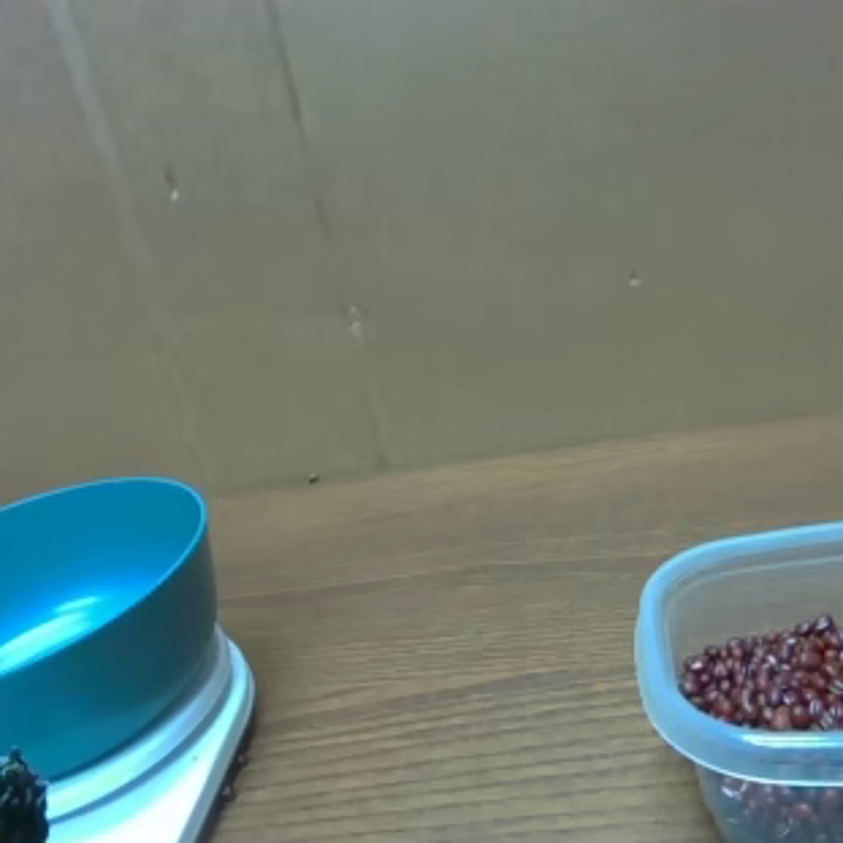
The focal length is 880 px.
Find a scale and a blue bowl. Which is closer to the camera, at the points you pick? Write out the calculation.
Scale: pixel (136, 803), depth ~ 34.4 cm
Blue bowl: pixel (58, 570), depth ~ 44.1 cm
Comparison: 34.4 < 44.1
Answer: scale
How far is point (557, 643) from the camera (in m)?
0.425
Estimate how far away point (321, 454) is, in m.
0.654
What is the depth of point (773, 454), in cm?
55.6
